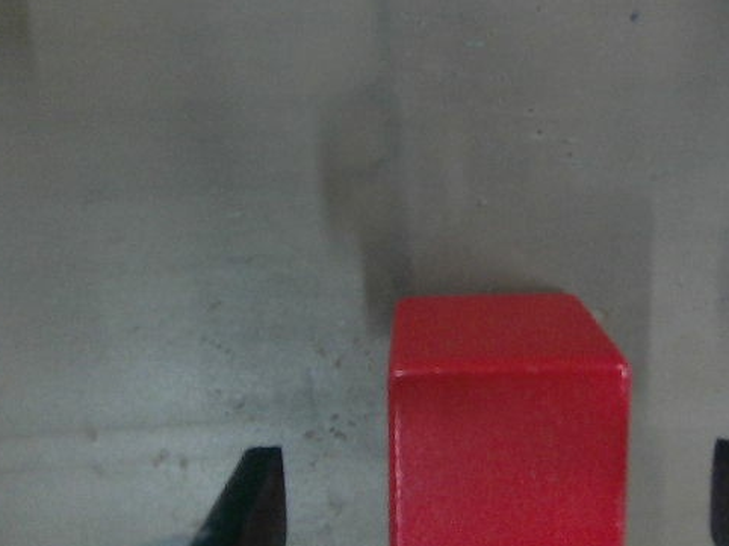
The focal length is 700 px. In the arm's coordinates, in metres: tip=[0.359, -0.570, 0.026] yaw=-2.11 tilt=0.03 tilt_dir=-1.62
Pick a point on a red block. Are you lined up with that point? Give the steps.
Red block: at (510, 386)
Spot straight below the gripper: (493, 458)
Error right in the picture ≈ 0.002 m
Error up in the picture ≈ 0.024 m
Picture right, in the arm's axes = (cos(yaw), sin(yaw)) = (cos(-2.11), sin(-2.11)) = (-0.513, -0.858)
Picture up, in the arm's axes = (-sin(yaw), cos(yaw)) = (0.858, -0.513)
Move = error right × picture right + error up × picture up = 0.002 × (-0.513, -0.858) + 0.024 × (0.858, -0.513) = (0.020, -0.014) m
New position = tip + move = (0.359, -0.570) + (0.020, -0.014) = (0.379, -0.584) m
Distance to move = √(0.020² + (-0.014)²) = 0.024 m
Lined up (within 0.02 m)? 0.024 ≥ 0.02, so no
